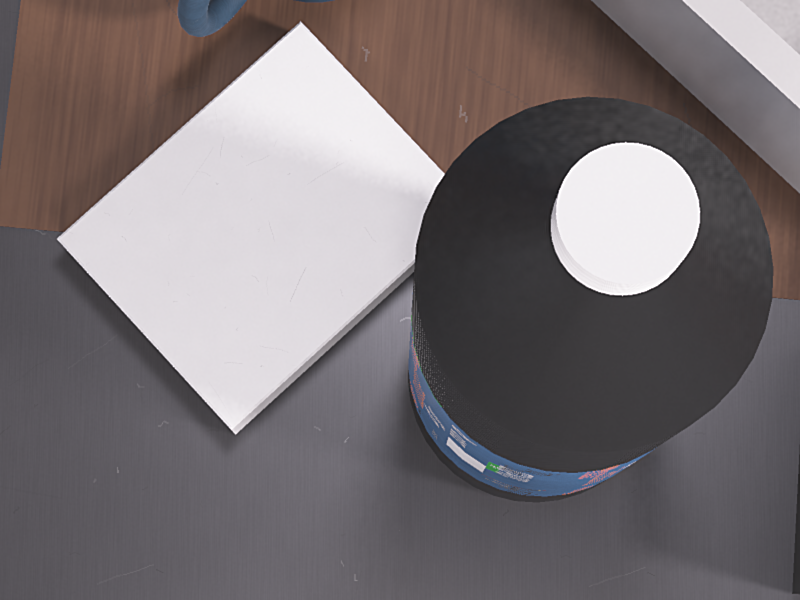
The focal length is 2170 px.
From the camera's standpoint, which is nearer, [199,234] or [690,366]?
[690,366]

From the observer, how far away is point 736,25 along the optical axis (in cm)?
70.2

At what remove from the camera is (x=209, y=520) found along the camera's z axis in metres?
0.75

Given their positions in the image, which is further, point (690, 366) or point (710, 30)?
point (710, 30)

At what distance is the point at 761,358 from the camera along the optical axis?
0.76 m

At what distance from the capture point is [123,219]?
74.8cm

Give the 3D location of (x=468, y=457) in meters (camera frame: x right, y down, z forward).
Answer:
(0.021, 0.048, 0.661)

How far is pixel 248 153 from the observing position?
752mm

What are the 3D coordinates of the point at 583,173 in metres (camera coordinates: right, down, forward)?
(0.038, -0.026, 0.455)

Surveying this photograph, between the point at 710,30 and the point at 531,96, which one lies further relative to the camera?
the point at 531,96

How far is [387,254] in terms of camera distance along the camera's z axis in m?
0.75

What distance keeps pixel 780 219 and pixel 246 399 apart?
19.9 cm

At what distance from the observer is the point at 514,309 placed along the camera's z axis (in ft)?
1.62

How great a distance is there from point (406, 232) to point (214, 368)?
8.1cm

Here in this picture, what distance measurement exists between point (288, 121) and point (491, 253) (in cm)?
26.7

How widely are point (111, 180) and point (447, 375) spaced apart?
27.5 centimetres

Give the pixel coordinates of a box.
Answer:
(262, 227)

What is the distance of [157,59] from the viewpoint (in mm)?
777
